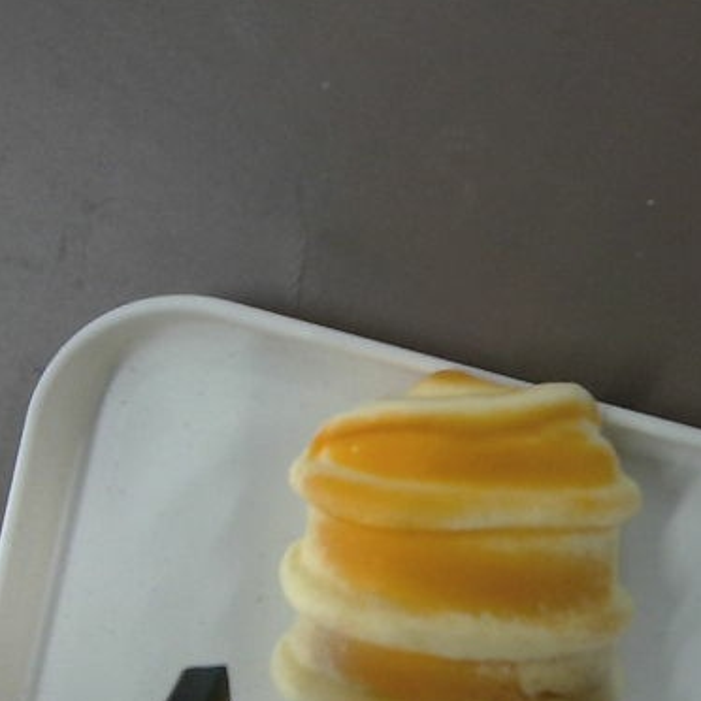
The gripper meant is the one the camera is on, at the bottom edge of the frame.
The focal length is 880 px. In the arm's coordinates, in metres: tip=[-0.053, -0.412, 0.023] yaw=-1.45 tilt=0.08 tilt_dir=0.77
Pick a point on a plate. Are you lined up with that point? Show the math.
Plate: pixel (153, 515)
Where the gripper would land: (488, 680)
Gap right in the picture ≈ -0.072 m
Gap up in the picture ≈ 0.025 m
Picture right, in the arm's axes = (cos(yaw), sin(yaw)) = (cos(-1.45), sin(-1.45)) = (0.121, -0.993)
Picture up, in the arm's axes = (-sin(yaw), cos(yaw)) = (0.993, 0.121)
Move = gap right × picture right + gap up × picture up = -0.072 × (0.121, -0.993) + 0.025 × (0.993, 0.121) = (0.016, 0.075) m
Goal = tip + move = (-0.053, -0.412) + (0.016, 0.075) = (-0.037, -0.337) m
Length of the move = √(0.016² + 0.075²) = 0.077 m
Lined up (within 0.02 m)? 0.077 ≥ 0.02, so no
